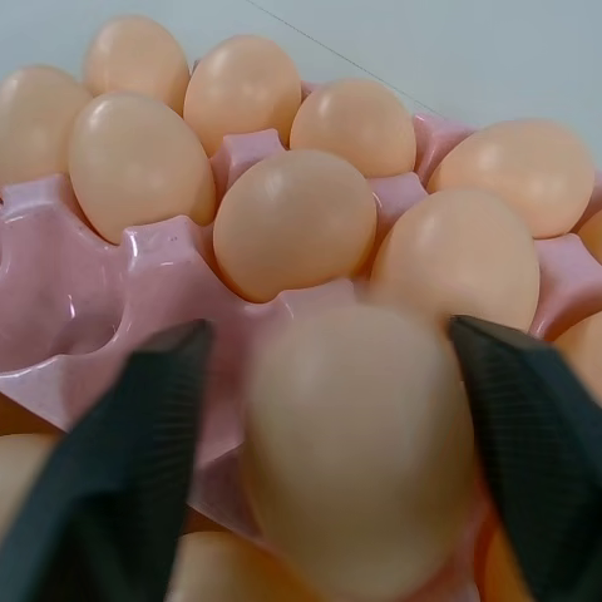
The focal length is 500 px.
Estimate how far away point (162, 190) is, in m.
0.120
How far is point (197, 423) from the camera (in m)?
0.079
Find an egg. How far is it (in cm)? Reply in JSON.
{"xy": [355, 445], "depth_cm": 7.3}
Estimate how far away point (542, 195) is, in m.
0.118
